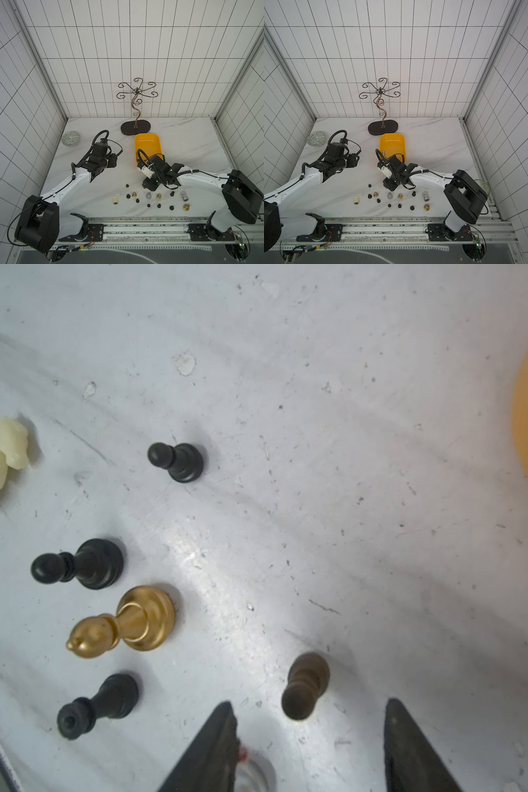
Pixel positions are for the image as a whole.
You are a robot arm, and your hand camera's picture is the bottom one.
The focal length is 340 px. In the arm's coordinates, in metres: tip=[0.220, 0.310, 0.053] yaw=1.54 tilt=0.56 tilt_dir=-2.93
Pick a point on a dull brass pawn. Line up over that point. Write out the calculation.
Dull brass pawn: pixel (303, 687)
Spot straight below the gripper: (316, 694)
Offset right in the image: about -0.004 m
Offset up in the image: about 0.002 m
Image right, in the arm's axes = (cos(yaw), sin(yaw)) = (cos(1.54), sin(1.54)) = (0.031, 1.000)
Image up, in the arm's axes = (-sin(yaw), cos(yaw)) = (-1.000, 0.031)
Move = offset right * image right + offset up * image up = -0.004 * (0.031, 1.000) + 0.002 * (-1.000, 0.031) = (-0.002, -0.004) m
Target = tip + move = (0.220, 0.310) + (-0.002, -0.004) = (0.218, 0.306) m
Length of the move = sqrt((-0.002)^2 + (-0.004)^2) = 0.004 m
Already lined up (within 0.02 m)? 0.004 < 0.02, so yes
